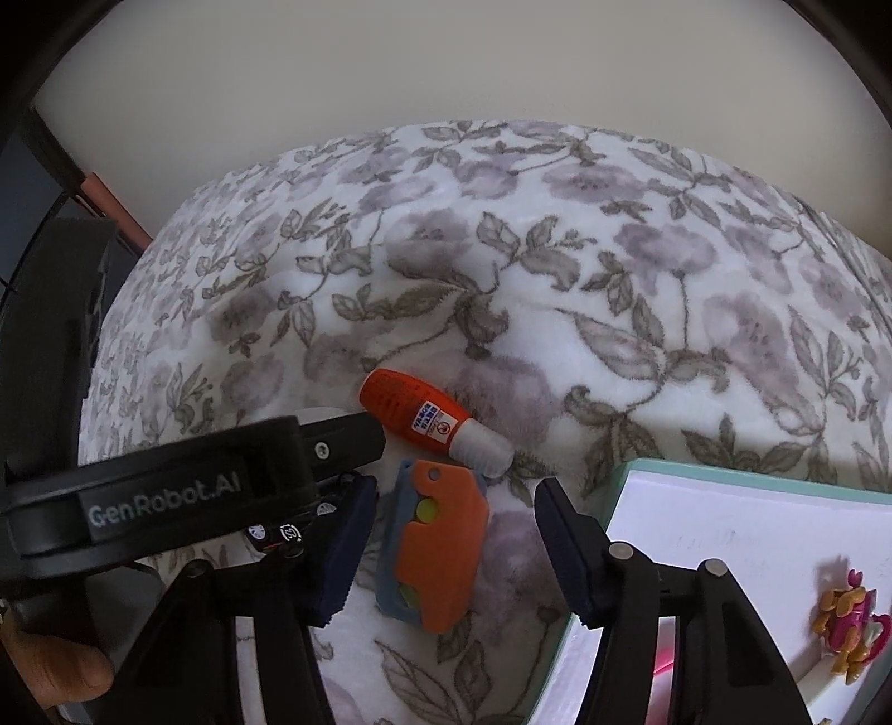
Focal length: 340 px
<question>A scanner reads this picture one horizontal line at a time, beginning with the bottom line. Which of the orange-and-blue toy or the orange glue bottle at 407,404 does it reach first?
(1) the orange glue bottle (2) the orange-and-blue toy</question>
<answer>2</answer>
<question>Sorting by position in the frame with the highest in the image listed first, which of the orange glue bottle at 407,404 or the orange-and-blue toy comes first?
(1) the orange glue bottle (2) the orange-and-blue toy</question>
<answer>1</answer>
